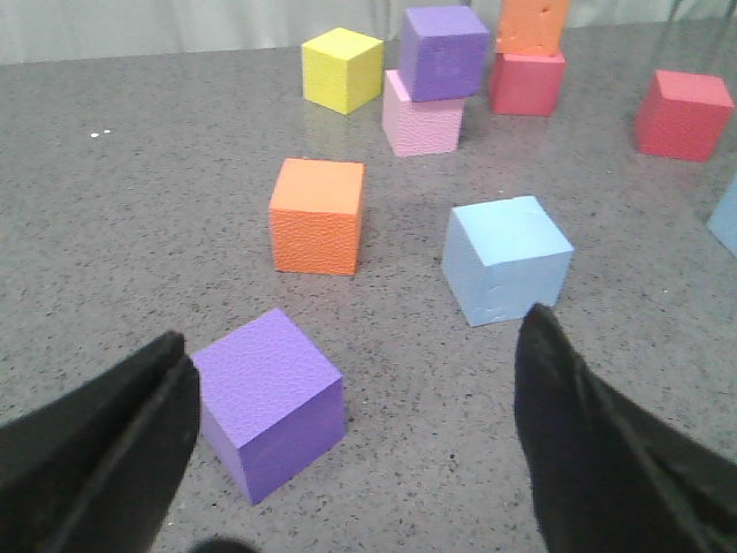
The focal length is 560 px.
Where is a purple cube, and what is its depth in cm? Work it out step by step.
Pixel: (272, 391)
Edges: (224, 336), (311, 461)
Apparent size = √((311 − 224)² + (461 − 336)²) = 152 px
Real size ≈ 8.1 cm
Distance from the camera = focal length × real size / apparent size = 560 × 8.1 / 152 = 29.8 cm
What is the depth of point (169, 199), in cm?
47.9
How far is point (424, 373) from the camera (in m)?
0.354
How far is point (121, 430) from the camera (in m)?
0.082
